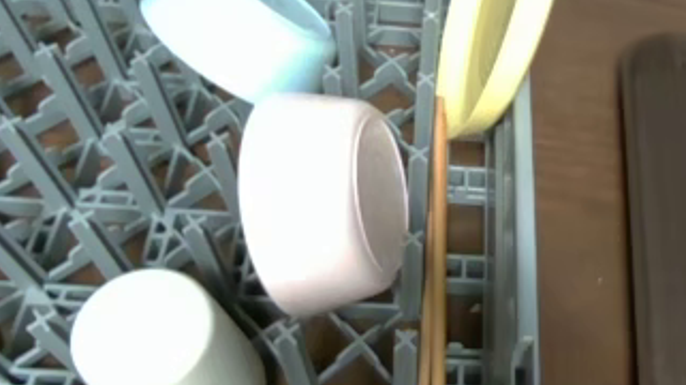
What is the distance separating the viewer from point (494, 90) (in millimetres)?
370

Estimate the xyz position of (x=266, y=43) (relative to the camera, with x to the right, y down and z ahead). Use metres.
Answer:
(-0.041, -0.083, 0.408)

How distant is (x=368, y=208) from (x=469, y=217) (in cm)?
13.0

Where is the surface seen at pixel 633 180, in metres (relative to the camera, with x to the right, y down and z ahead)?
(0.201, -0.009, 0.456)

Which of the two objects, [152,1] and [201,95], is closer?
[152,1]

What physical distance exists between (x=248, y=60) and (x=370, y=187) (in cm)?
11.6

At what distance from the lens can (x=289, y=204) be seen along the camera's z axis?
318 mm

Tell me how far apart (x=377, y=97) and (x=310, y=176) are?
0.202m

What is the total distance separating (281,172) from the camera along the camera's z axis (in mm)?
321

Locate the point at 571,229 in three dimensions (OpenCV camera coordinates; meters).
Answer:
(0.151, 0.024, 0.441)

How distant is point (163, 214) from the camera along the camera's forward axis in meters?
0.451

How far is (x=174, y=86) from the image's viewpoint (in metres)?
0.523

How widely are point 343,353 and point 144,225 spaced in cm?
15.1

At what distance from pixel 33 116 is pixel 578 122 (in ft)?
1.220

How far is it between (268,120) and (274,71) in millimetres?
83

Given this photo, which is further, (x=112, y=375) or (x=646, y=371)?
(x=646, y=371)

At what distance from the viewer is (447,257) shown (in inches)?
16.55

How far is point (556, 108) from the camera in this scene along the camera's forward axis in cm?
50.0

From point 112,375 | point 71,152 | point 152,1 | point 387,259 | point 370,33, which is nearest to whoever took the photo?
point 112,375

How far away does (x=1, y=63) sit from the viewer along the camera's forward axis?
55.0cm

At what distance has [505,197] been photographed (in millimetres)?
382

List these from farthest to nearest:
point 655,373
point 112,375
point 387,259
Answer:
point 655,373 → point 387,259 → point 112,375
